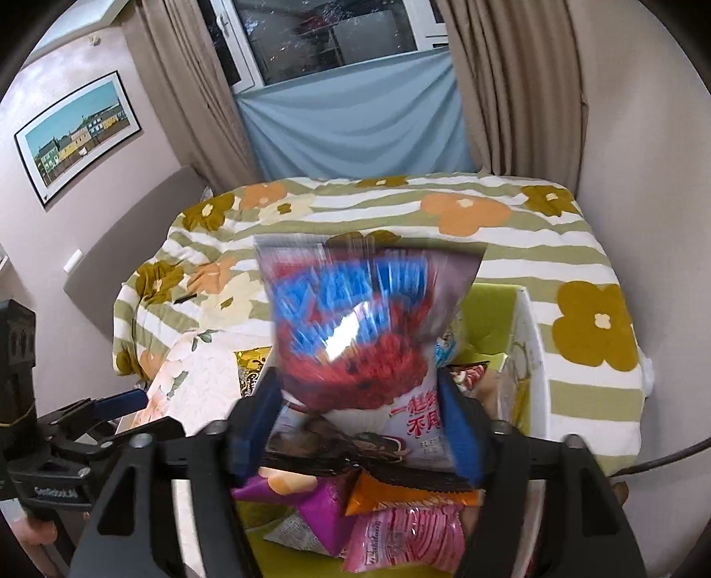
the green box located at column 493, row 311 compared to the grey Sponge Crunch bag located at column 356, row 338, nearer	grey Sponge Crunch bag
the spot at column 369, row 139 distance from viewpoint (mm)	1155
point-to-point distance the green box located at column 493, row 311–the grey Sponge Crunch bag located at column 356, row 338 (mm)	214
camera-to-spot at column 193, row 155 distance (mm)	1179
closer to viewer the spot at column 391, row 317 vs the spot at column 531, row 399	spot at column 391, row 317
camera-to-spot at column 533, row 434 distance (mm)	156
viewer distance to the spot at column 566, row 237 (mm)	590
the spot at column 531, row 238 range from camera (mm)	632
